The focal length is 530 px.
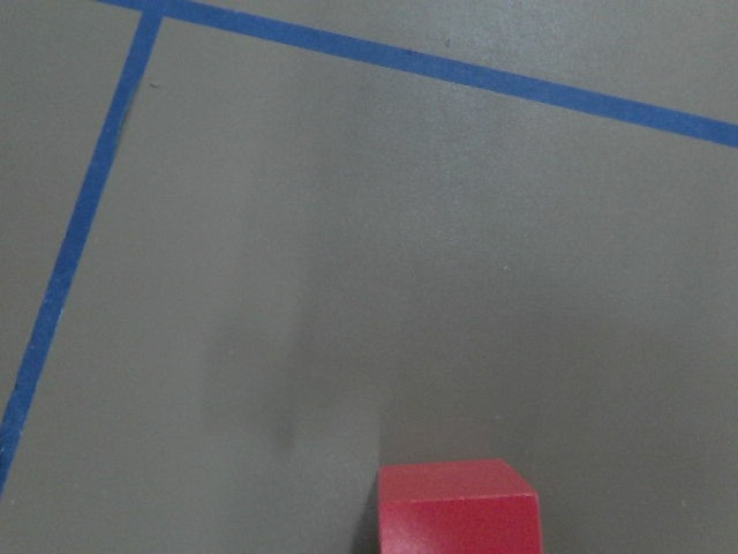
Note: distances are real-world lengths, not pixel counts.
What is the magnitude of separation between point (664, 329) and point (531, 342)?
0.055 m

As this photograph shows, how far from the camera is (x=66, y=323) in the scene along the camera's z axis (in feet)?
0.751

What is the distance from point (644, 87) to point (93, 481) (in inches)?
11.36

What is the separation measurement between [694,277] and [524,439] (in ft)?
0.322

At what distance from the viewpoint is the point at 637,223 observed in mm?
225

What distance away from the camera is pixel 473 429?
21.7 cm

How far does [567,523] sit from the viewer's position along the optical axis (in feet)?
0.695

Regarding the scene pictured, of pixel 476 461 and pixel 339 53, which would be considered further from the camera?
pixel 339 53

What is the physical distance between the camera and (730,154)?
227mm

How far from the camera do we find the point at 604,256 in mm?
224

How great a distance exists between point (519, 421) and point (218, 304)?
135mm

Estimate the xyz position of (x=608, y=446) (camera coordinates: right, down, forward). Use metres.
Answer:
(0.097, 0.069, 0.215)

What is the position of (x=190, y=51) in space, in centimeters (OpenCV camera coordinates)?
(-8.1, -10.2, 24.2)

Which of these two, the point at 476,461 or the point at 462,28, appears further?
the point at 462,28

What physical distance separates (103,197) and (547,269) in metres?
0.195

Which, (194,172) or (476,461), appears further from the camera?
(194,172)

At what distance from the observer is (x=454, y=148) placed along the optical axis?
0.760 ft

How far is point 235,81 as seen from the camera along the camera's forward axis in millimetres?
239

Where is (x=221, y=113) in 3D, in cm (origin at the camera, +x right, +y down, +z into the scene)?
(-6.6, -7.2, 23.8)

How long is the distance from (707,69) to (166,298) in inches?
10.04

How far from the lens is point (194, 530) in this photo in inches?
8.55
